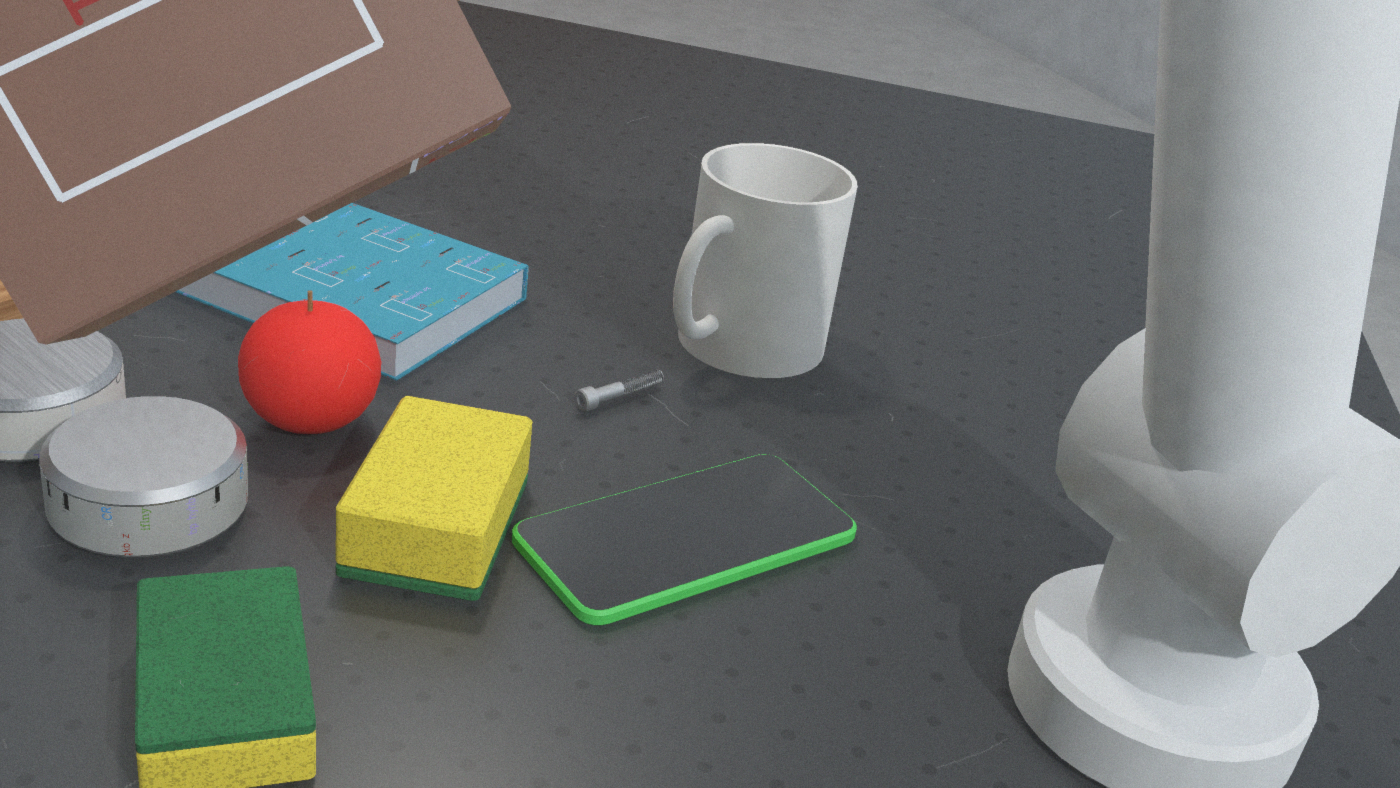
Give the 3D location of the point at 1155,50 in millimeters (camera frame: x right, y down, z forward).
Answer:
(1068, -806, 3357)

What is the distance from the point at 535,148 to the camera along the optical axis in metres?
1.084

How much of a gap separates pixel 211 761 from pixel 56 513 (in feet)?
0.551

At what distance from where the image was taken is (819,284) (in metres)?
0.805

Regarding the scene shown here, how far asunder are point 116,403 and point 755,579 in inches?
11.88

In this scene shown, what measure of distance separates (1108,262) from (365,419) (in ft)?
1.873

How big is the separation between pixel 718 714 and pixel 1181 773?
0.181m

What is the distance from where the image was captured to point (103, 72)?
242 mm

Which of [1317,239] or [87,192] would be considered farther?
[1317,239]

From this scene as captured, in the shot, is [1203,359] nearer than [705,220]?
Yes

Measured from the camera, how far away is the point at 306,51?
249 millimetres

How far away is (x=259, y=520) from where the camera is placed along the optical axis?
2.123 feet

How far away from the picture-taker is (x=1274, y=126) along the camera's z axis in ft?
1.380

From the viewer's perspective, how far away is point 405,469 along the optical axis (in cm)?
63.1

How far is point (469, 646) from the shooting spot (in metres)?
0.593

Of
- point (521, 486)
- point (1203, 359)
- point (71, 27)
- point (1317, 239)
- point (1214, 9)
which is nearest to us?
point (71, 27)

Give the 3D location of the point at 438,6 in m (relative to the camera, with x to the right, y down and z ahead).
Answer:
(-0.046, -0.069, 0.253)

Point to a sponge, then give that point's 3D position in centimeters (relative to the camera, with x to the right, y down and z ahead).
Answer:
(434, 499), at (-11.4, 4.5, 61.5)
